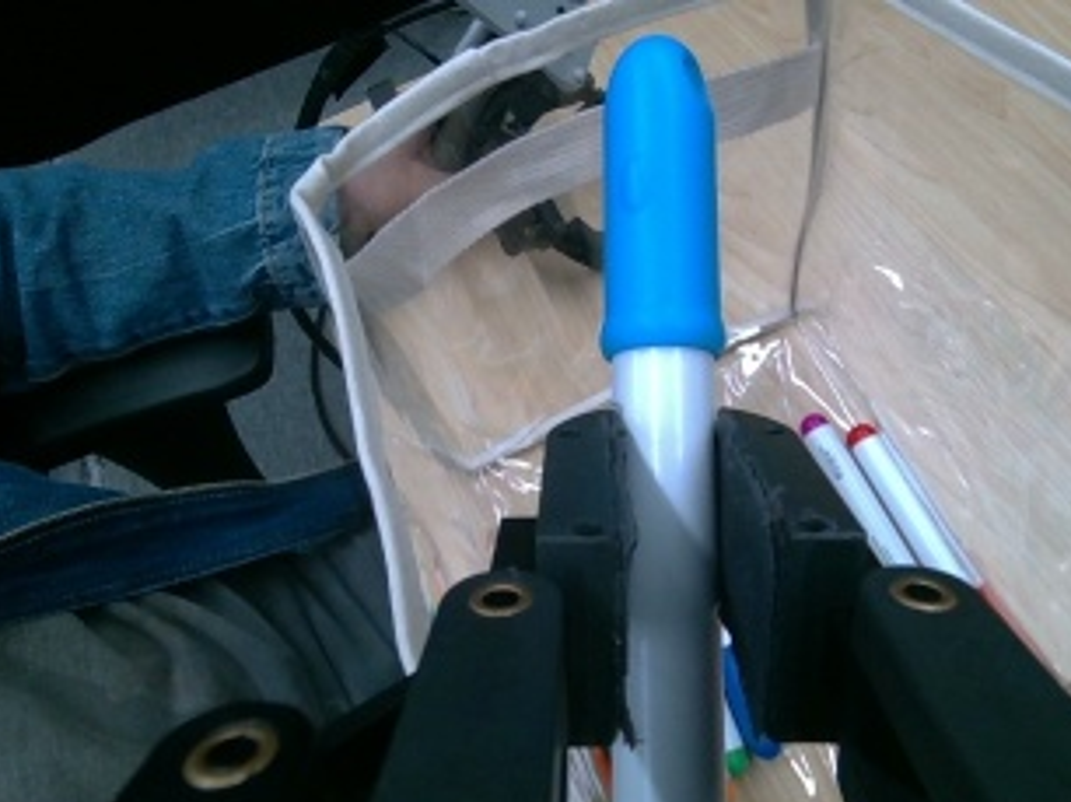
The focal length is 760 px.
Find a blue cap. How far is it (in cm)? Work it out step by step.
Location: (659, 239)
Endpoints: (607, 197), (715, 197)
Size in the image = 715 - 607 = 108 px
Actual size: about 1.7 cm
Distance = focal length * actual size / size in the image = 760 * 1.7 / 108 = 12.0 cm
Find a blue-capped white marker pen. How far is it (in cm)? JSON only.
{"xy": [659, 313], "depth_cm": 11.2}
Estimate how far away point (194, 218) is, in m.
0.402
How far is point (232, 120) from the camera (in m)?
1.471
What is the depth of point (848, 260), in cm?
42.1
